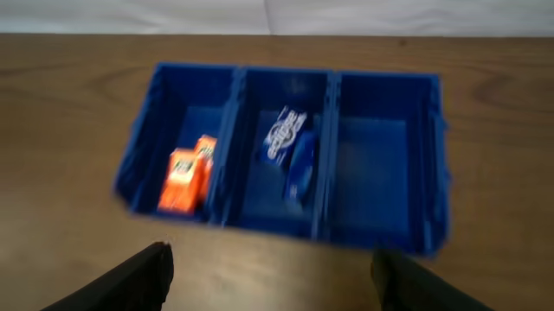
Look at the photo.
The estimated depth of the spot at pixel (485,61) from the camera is 14 in.
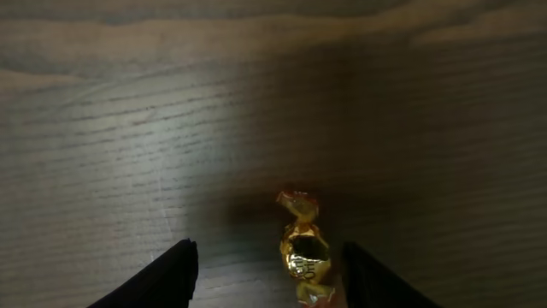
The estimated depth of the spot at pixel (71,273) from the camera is 5 in.
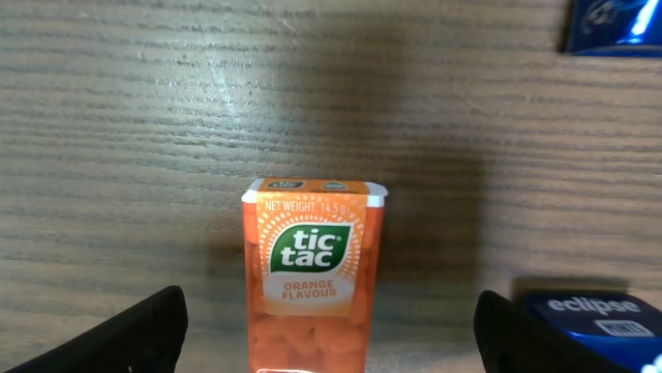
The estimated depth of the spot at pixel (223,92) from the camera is 4 in.
